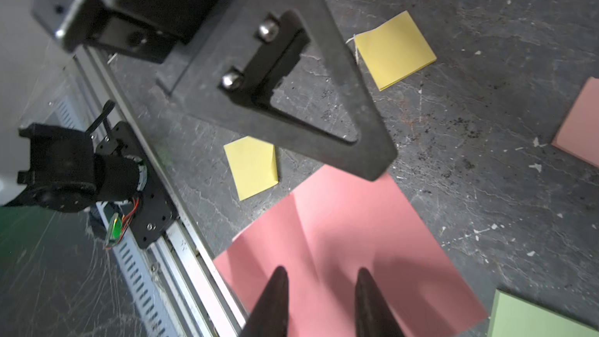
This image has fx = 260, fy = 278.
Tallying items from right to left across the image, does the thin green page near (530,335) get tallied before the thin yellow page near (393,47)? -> yes
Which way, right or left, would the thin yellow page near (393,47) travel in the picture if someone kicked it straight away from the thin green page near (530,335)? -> left
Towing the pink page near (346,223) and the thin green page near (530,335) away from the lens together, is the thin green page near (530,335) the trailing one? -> no
